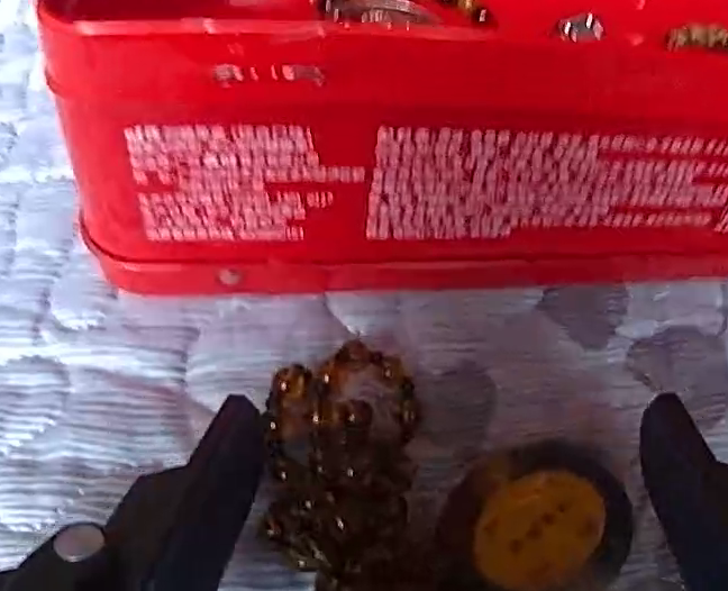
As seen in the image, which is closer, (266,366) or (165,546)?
(165,546)

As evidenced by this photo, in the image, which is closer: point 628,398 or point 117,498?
point 117,498

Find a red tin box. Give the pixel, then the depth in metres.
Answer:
(517, 165), 0.124 metres

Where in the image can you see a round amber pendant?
(538, 530)

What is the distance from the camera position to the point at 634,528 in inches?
4.91

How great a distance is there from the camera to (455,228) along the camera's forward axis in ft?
0.451

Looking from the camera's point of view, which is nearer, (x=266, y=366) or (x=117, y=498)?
(x=117, y=498)

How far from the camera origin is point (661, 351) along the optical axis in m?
0.151

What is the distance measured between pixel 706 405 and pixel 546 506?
50mm

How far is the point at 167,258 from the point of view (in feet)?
0.455

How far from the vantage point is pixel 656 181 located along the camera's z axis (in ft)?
0.427

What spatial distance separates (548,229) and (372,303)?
0.137 feet

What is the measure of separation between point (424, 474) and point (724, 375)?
0.077 m

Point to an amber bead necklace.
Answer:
[356,512]

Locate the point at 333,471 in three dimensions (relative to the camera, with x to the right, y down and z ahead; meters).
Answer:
(-0.006, 0.029, 0.112)

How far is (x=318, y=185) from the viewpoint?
0.125 meters

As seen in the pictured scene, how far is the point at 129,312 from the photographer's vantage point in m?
0.147

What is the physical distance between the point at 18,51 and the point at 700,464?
22.3cm

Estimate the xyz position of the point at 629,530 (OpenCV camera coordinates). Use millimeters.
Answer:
(51, 47, 124)

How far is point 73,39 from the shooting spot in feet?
0.314
